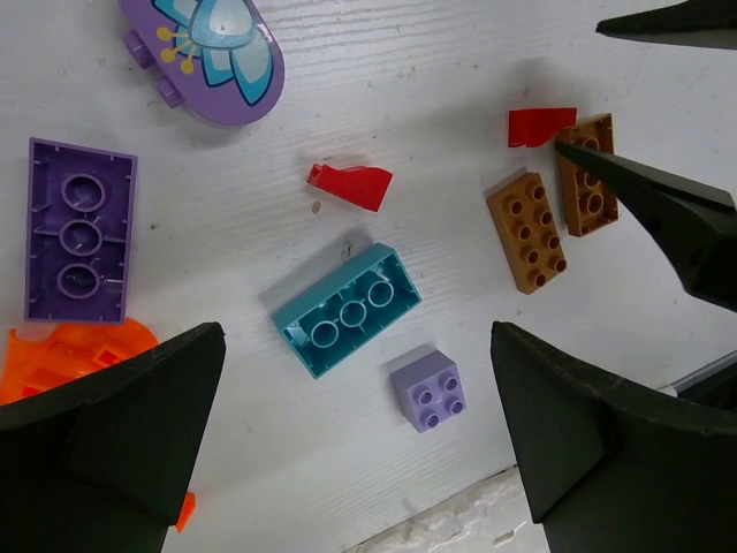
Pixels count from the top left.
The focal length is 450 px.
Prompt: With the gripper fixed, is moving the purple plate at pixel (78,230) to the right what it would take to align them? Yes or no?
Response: Yes

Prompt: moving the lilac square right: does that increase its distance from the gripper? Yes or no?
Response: Yes

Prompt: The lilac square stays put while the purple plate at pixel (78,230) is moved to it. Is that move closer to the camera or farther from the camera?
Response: Farther

